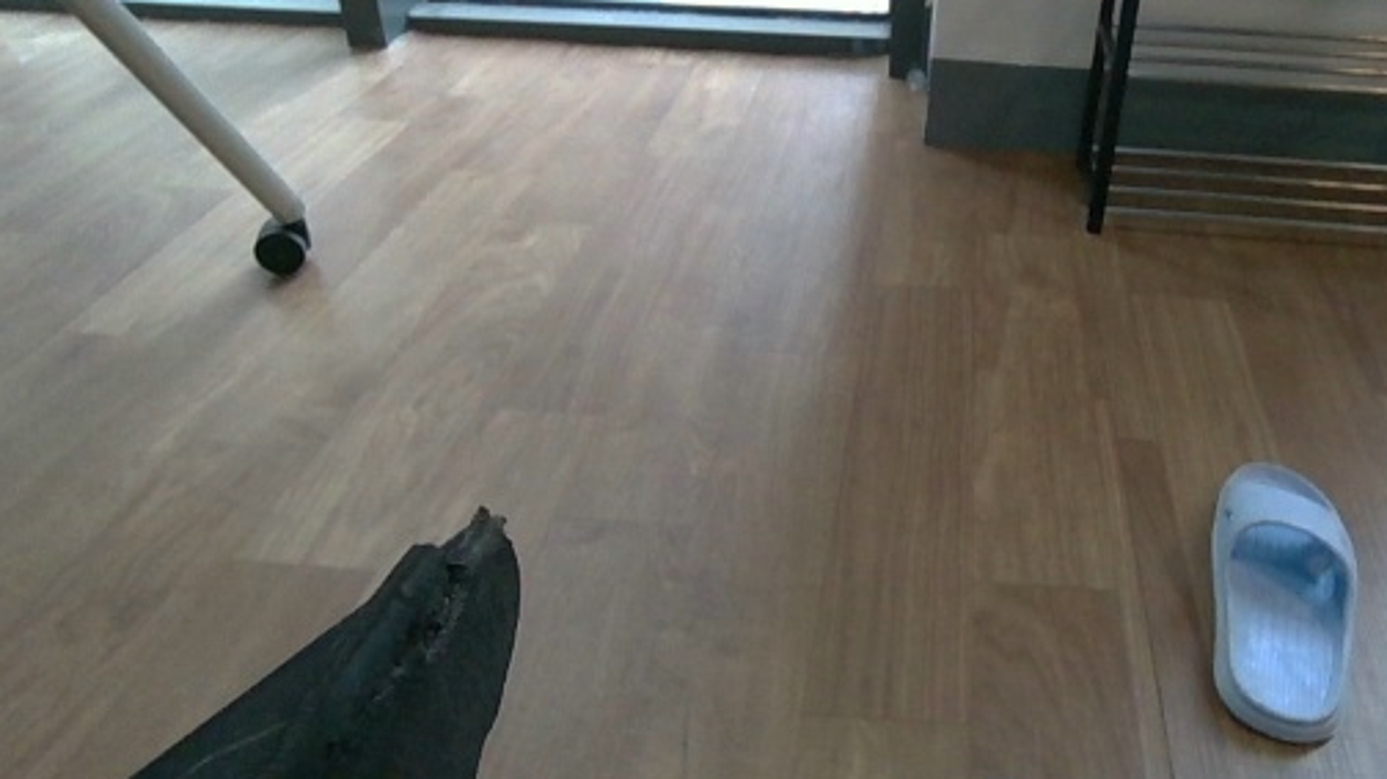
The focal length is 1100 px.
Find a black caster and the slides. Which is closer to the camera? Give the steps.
Black caster: pixel (279, 243), depth ≈ 115.0 cm
Slides: pixel (1281, 595), depth ≈ 73.7 cm
Comparison: 73.7 < 115.0
Closer: slides
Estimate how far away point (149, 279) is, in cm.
113.4
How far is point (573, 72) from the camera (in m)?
1.687
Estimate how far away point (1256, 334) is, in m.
1.051
